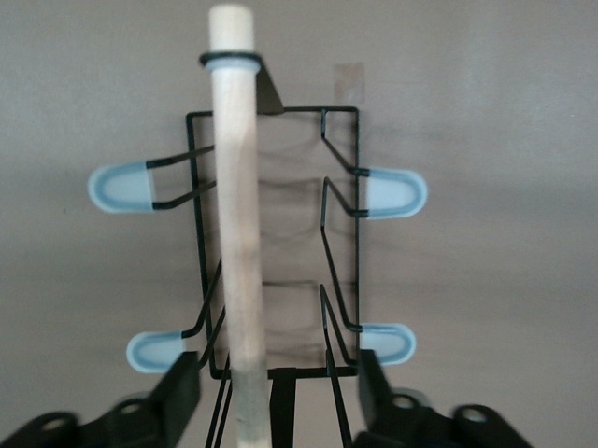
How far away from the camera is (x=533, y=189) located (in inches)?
11.50

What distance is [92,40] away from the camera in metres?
0.270

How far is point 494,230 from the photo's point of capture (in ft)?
0.982

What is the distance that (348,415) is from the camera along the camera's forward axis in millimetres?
339

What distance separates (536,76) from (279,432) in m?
0.328

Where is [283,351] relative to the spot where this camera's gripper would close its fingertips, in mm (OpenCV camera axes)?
(-6, 48, 159)

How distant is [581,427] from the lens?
338 millimetres

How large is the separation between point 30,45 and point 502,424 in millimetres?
365

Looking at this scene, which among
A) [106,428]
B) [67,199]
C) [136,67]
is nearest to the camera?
[106,428]

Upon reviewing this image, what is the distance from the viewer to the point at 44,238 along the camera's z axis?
11.89 inches

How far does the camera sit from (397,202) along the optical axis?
0.145 metres

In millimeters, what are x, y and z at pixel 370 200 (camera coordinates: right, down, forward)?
(28, -11, 146)

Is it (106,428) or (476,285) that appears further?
(476,285)

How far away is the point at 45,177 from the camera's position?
0.956 feet

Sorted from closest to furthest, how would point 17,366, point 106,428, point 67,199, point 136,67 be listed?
point 106,428 → point 136,67 → point 67,199 → point 17,366

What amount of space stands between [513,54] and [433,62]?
6.1 cm

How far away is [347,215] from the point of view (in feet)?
0.975

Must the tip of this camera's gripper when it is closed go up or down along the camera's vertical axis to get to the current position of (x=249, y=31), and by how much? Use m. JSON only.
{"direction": "up", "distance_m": 0.121}

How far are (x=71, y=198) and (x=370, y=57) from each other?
264 millimetres

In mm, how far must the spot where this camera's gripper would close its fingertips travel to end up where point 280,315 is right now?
153

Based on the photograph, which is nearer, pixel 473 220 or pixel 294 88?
pixel 294 88

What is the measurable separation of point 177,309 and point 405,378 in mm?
214

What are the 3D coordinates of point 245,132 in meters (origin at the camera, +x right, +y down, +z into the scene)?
(-0.017, -0.029, 0.108)

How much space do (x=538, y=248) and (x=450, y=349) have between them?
115 mm

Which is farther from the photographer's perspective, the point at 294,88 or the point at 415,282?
the point at 415,282

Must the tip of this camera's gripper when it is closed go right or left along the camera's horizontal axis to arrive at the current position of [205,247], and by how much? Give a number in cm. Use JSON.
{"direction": "left", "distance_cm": 7.1}

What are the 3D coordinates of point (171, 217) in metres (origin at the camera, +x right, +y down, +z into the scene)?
(-0.108, -0.009, 0.298)
